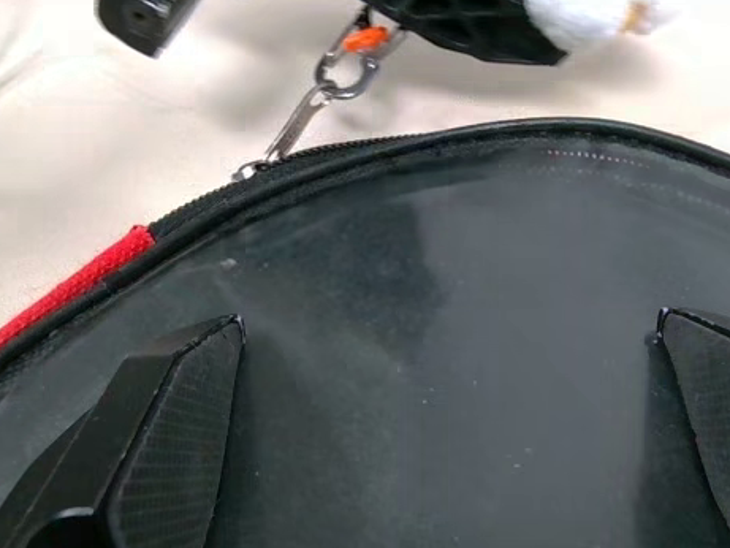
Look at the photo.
[INFO] sensor-to-pixel (675, 290) distance: 10.8 centimetres
[INFO] pixel (653, 306) compared to pixel (29, 65), nearer: Pixel (653, 306)
[INFO] distance between pixel (714, 536) and pixel (653, 306): 3.9 centimetres
[INFO] pixel (95, 176) vs pixel (198, 411) nearer: Pixel (198, 411)
[INFO] pixel (494, 528) z-depth: 8.6 centimetres
